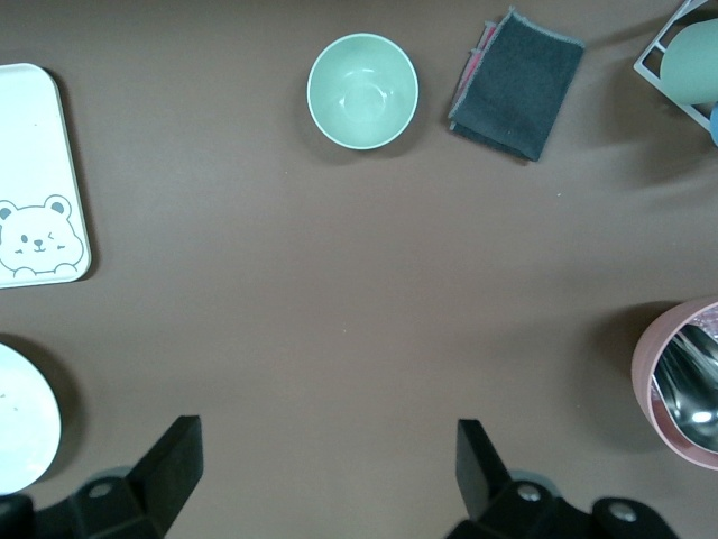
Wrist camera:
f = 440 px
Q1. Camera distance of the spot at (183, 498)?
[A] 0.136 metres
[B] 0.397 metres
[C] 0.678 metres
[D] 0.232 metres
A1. A

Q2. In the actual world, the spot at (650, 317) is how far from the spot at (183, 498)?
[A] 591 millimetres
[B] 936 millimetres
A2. A

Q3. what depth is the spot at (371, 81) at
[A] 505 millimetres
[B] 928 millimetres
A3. A

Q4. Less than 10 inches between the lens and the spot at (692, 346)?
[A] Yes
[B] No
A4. B

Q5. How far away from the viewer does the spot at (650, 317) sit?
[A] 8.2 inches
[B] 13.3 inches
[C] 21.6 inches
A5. C

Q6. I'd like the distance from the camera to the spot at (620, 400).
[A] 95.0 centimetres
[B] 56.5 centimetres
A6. B

